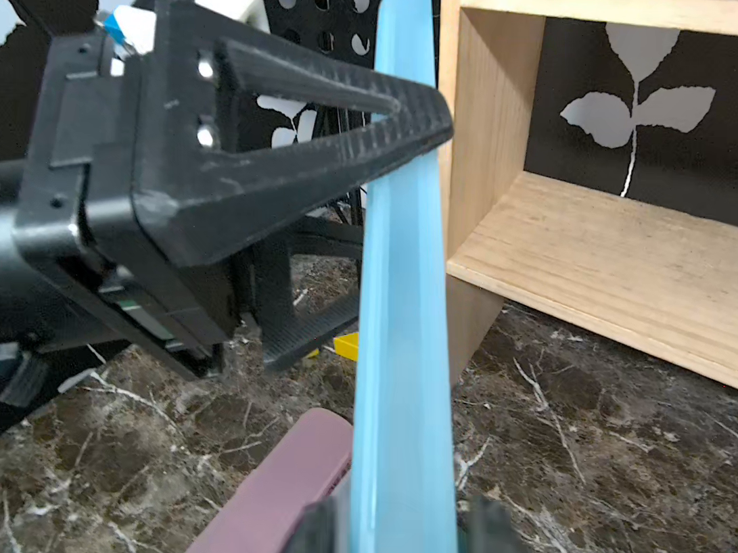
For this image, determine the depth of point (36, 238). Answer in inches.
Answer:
3.7 inches.
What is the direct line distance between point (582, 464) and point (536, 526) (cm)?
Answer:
9.0 centimeters.
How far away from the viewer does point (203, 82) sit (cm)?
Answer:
10.5 centimeters.
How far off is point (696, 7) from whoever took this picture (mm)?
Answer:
227 millimeters.
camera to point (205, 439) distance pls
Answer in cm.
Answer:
55.7 centimeters.
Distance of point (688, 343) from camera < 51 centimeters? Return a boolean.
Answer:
True
